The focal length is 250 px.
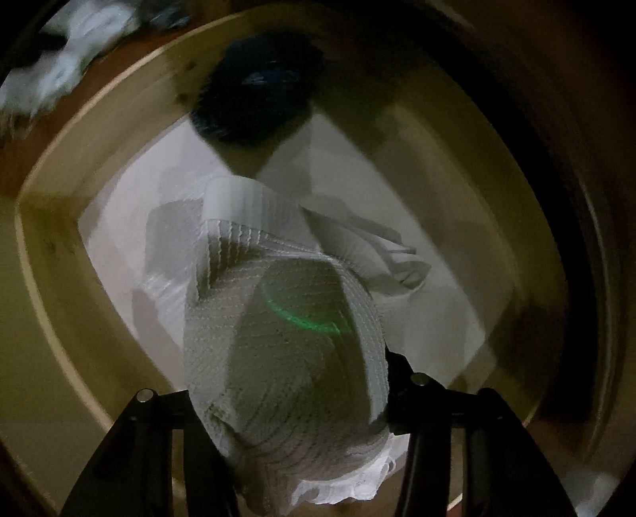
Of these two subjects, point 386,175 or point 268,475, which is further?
point 386,175

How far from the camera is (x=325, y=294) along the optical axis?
0.083 m

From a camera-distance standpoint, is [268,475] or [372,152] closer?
[268,475]

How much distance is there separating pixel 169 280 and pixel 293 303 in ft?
0.318

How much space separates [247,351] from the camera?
0.068 m

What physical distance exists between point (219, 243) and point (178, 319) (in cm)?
8.2

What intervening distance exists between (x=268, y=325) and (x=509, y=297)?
0.210 metres

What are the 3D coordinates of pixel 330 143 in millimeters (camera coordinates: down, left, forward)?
(-85, -9, 150)

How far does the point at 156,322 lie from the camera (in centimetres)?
12.7

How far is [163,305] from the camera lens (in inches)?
5.07

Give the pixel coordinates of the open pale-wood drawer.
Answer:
[52, 222]

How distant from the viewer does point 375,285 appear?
14.0 cm

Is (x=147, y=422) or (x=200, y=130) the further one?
(x=200, y=130)

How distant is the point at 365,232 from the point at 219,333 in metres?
0.105

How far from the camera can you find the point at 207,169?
137 mm

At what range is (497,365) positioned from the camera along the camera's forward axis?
16.3 centimetres

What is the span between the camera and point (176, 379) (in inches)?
5.00

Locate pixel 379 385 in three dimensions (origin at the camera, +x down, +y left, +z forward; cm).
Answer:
(3.9, -2.1, 7.4)
